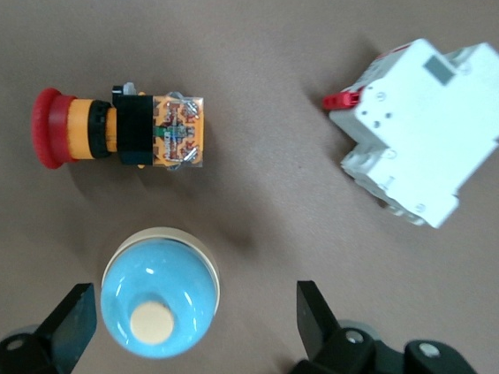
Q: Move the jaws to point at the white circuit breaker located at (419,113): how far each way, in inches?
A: 4.0 inches to the right; 3.3 inches up
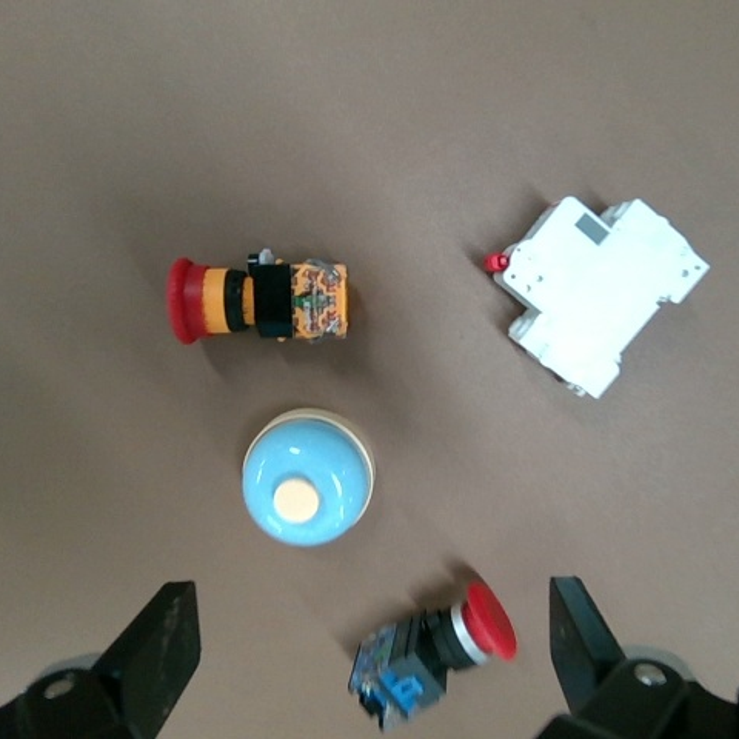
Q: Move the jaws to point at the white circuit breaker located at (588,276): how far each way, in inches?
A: 3.4 inches to the right; 3.5 inches up
